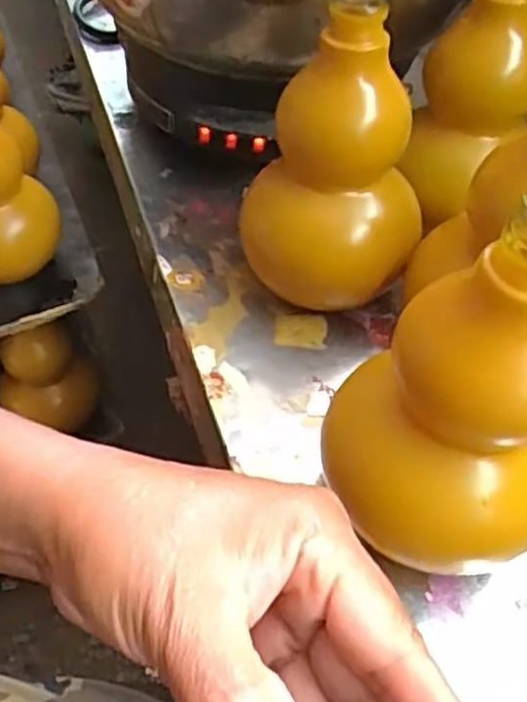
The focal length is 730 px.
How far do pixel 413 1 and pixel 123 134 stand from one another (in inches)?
9.31

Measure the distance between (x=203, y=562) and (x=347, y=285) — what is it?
24.9cm

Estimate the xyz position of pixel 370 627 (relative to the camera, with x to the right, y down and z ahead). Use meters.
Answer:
(0.027, 0.070, 0.191)

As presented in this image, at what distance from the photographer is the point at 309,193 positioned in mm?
397

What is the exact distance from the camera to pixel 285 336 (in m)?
0.42

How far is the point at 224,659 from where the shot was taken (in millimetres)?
173

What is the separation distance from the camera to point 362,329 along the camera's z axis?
0.43 meters

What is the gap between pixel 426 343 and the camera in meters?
0.28

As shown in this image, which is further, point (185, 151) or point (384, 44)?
point (185, 151)

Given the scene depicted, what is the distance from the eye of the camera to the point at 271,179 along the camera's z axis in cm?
41.0

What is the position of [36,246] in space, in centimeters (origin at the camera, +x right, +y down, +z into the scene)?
(-19.4, -8.9, 60.5)

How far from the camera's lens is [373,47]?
1.139ft

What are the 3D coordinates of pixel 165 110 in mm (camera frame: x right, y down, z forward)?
(-71, -173, 515)

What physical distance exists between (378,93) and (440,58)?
0.09m

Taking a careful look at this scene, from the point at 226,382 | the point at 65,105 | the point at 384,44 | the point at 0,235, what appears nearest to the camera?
the point at 384,44

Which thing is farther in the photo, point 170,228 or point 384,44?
point 170,228

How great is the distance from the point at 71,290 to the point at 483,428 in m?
0.44

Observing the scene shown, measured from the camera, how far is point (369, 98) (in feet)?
1.19

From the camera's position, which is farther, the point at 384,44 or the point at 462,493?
the point at 384,44

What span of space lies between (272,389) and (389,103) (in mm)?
161

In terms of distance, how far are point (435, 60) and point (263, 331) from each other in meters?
0.18

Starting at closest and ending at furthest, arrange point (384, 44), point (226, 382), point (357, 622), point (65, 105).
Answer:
point (357, 622), point (384, 44), point (226, 382), point (65, 105)

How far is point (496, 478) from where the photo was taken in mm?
297
